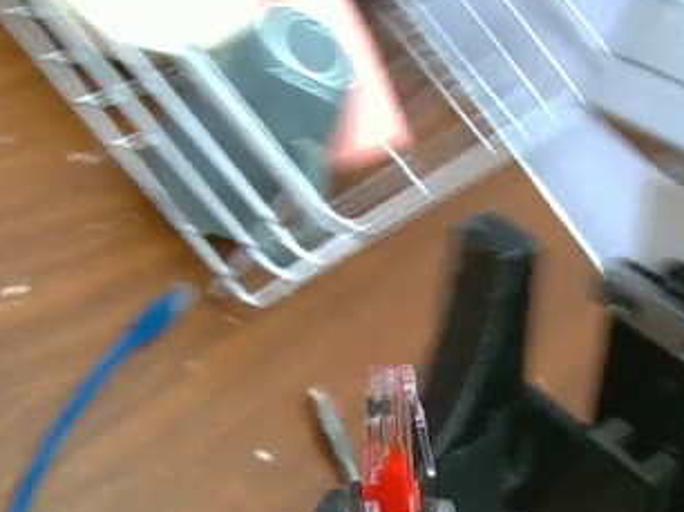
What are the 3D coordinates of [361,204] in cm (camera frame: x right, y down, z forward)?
(1.4, -3.4, 60.1)

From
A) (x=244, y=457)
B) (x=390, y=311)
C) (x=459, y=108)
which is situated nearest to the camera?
(x=244, y=457)

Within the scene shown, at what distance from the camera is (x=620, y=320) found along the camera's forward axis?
20.1cm

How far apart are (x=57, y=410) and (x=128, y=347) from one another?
0.050 m

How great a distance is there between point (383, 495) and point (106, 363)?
33.9 centimetres

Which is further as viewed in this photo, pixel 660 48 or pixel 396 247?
pixel 396 247

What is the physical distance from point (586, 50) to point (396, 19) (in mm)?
158

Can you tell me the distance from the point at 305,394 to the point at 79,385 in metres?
0.125

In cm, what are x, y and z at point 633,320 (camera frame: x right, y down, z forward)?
(6.5, 1.4, 18.9)

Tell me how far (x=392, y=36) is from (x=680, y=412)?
576 millimetres

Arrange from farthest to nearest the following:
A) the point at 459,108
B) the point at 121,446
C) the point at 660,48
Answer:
the point at 459,108
the point at 121,446
the point at 660,48

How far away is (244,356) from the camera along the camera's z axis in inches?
19.39

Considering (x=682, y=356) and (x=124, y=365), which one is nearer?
(x=682, y=356)

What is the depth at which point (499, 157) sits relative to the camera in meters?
0.724

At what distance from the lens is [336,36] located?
0.462m

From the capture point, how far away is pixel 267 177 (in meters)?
0.443

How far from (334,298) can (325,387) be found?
0.066 metres

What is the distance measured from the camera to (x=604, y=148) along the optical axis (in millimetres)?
755

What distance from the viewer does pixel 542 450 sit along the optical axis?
224 mm

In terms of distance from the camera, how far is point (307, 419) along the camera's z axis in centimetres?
49.1

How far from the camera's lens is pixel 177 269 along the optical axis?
50.1 cm

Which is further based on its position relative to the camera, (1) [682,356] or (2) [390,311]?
(2) [390,311]

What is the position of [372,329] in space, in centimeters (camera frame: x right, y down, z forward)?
(1.9, 4.7, 55.1)
